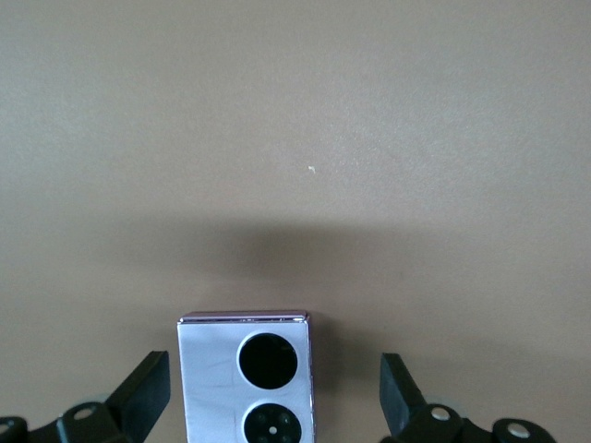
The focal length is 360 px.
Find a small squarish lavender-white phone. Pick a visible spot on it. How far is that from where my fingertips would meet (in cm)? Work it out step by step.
Where the fingertips would meet: at (276, 360), depth ~ 16.4 cm
Small squarish lavender-white phone: at (245, 360), depth ~ 19.4 cm
Forward = object depth - fingertip depth = 19.4 - 16.4 = 3.0 cm
Right of the fingertips ~ -1.9 cm
Down from the fingertips ~ 1.1 cm
Total distance = sqrt(forward**2 + right**2 + down**2) = sqrt(3.0**2 + (-1.9)**2 + 1.1**2) = 3.7 cm
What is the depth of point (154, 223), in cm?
20.9
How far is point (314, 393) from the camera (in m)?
0.210
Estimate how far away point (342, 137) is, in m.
0.195
